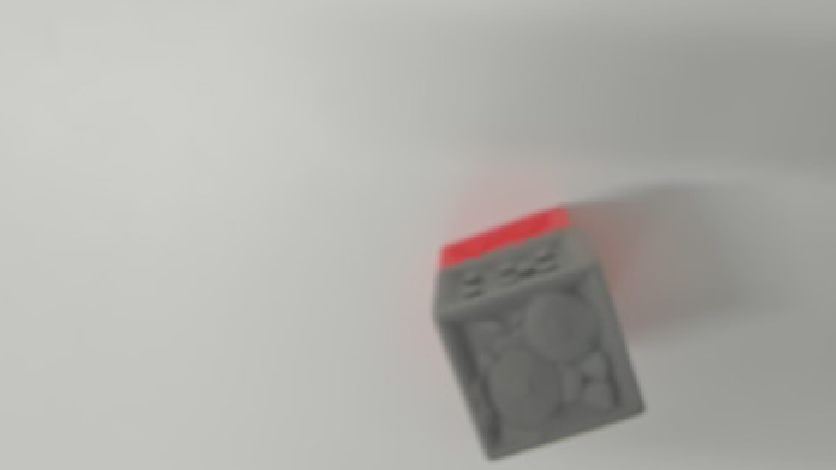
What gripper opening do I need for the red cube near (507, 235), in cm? 5.2
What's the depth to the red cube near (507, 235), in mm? 351
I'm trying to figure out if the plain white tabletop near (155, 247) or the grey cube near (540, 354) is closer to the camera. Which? grey cube
